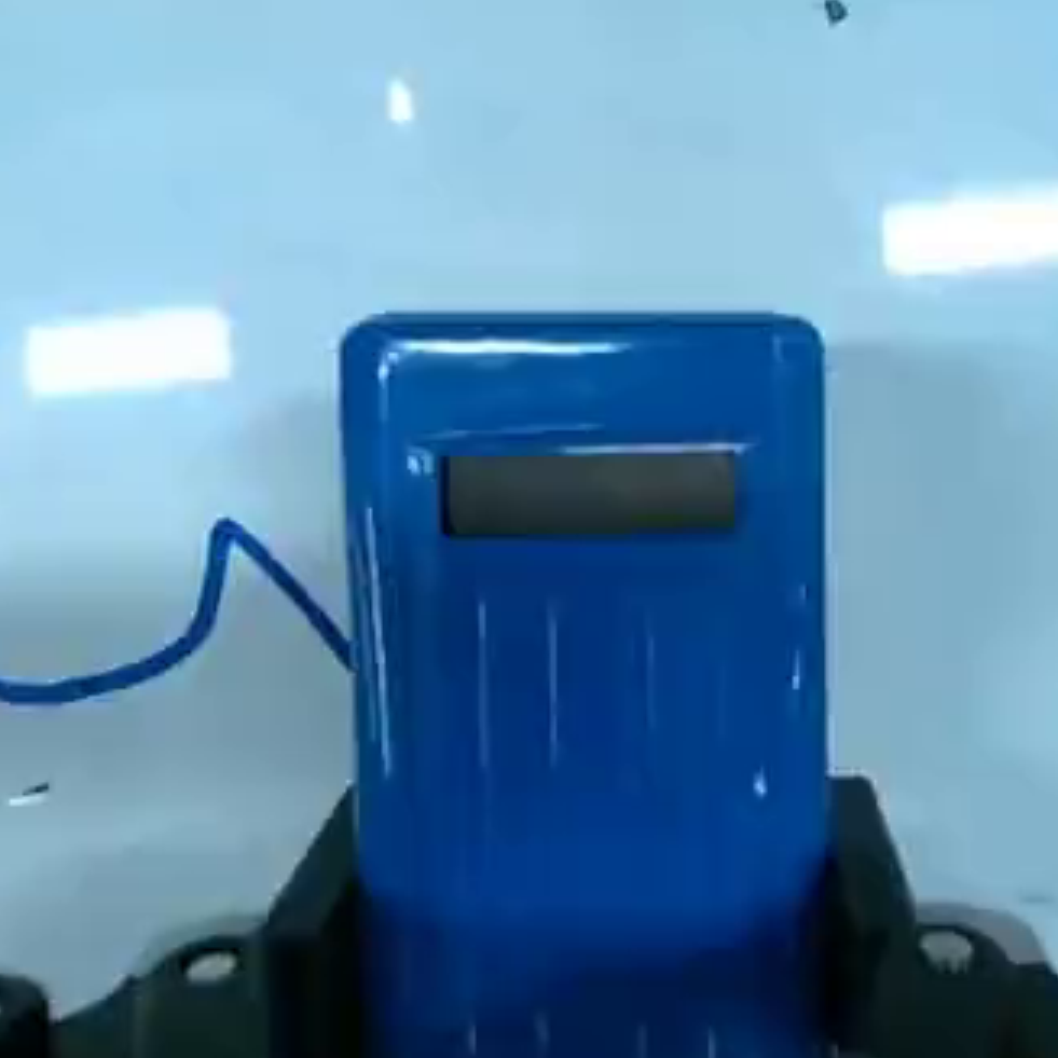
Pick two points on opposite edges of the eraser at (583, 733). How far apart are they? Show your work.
Physical size ~ 4.7 cm
Opposite edges: (358, 737), (827, 730)
Size in pixels = sqrt((827 - 358)**2 + (737 - 730)**2) = 469 px
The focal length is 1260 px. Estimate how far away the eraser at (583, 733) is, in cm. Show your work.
Distance = focal length * physical size / size in pixels = 1260 * 4.7 / 469 = 12.6 cm
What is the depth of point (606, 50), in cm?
19.5
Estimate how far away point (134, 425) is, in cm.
19.6
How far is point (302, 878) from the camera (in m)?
0.125
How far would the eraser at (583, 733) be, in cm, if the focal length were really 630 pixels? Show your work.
Distance = focal length * physical size / size in pixels = 630 * 4.7 / 469 = 6.3 cm
